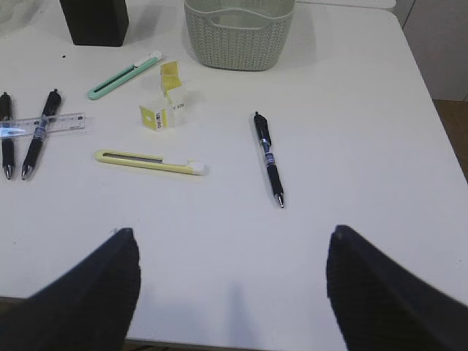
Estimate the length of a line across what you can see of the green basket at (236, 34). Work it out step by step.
Physical size ≈ 13.4 cm
Opposite edges: (189, 35), (287, 35)
Size in pixels = 287 − 189 = 98 px
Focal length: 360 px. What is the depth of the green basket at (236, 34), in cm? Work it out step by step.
Depth = focal length × physical size / size in pixels = 360 × 13.4 / 98 = 49.2 cm
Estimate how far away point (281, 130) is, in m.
0.462
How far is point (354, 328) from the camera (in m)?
0.099
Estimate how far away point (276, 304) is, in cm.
32.6
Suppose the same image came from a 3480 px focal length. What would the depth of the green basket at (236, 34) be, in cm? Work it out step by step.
Depth = focal length × physical size / size in pixels = 3480 × 13.4 / 98 = 475.8 cm
